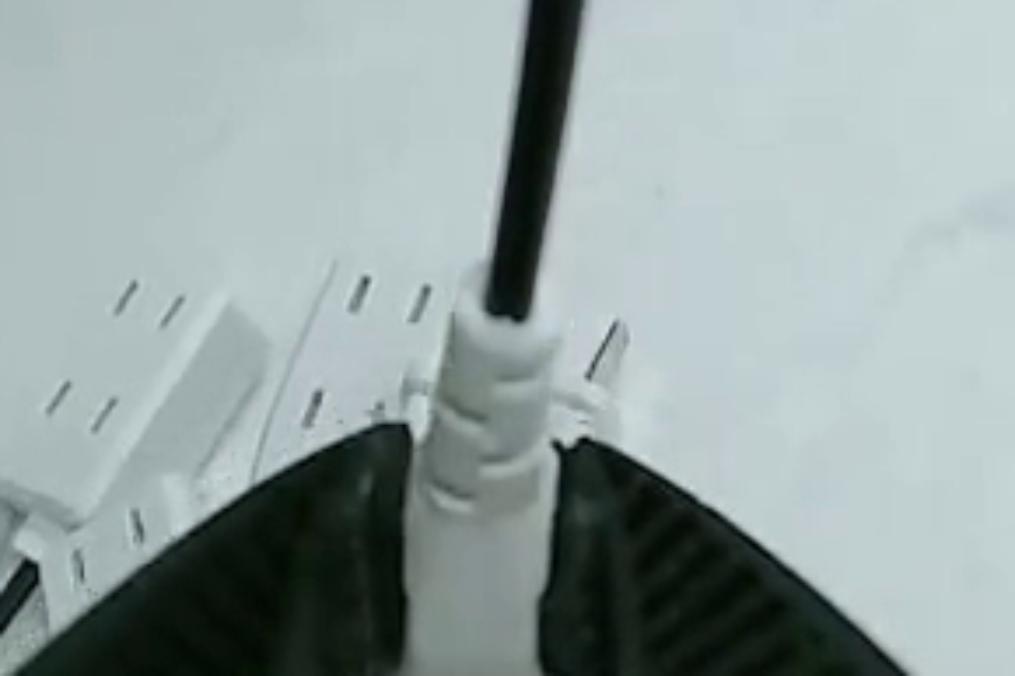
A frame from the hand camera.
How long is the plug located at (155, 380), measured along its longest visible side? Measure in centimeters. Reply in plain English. The longest measurement of the plug located at (155, 380) is around 4.9 centimeters.
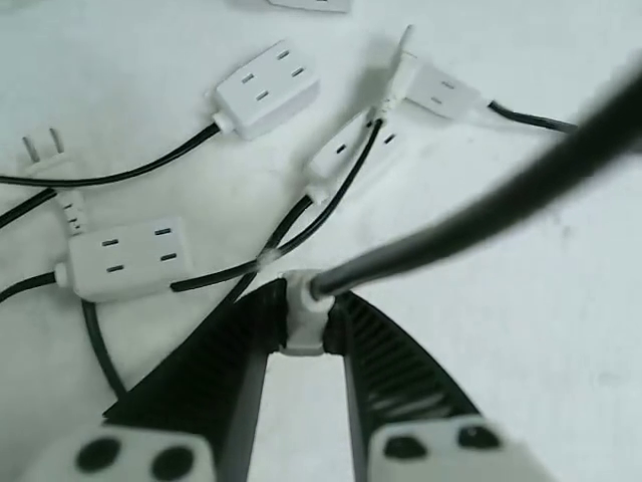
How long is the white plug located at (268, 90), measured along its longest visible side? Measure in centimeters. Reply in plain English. The longest measurement of the white plug located at (268, 90) is around 5.7 centimeters.
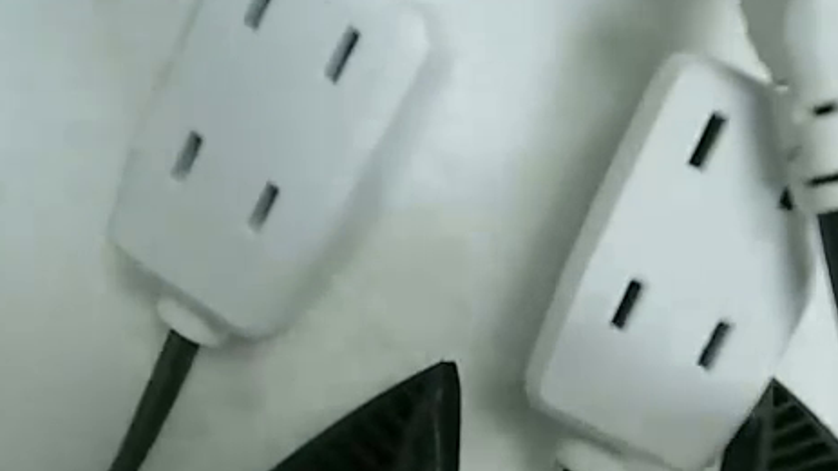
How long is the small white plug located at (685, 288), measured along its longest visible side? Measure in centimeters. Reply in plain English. The longest measurement of the small white plug located at (685, 288) is around 4.9 centimeters.
